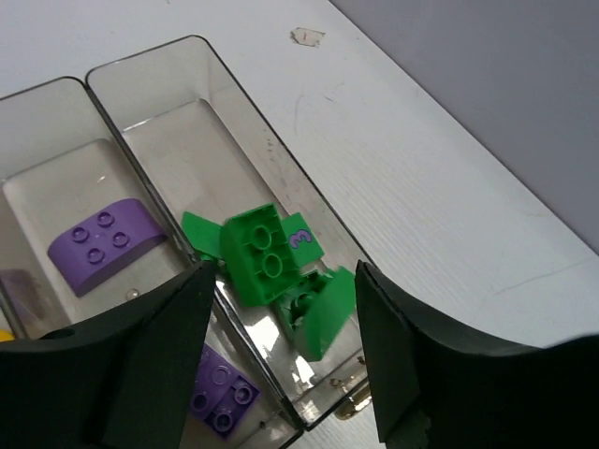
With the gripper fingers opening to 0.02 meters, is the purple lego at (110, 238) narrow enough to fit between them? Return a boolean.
false
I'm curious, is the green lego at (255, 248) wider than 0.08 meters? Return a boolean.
false
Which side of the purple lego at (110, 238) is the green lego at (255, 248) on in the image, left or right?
right
